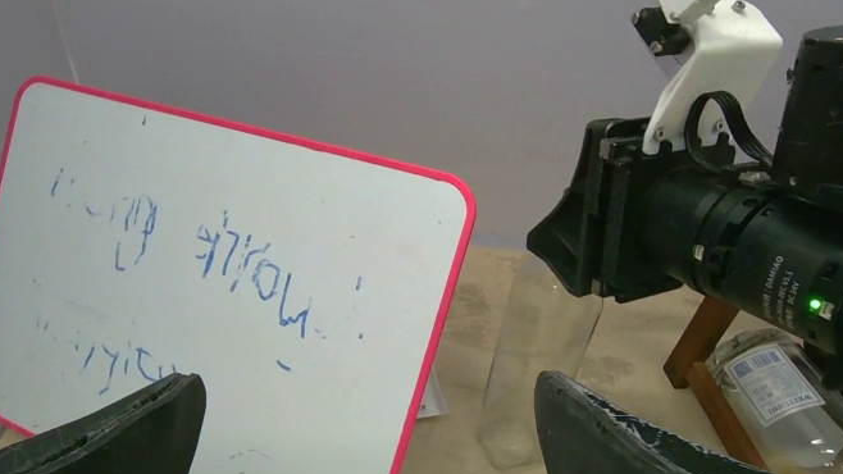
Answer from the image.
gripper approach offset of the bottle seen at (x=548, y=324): 16.4cm
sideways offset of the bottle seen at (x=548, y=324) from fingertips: 11.6cm to the right
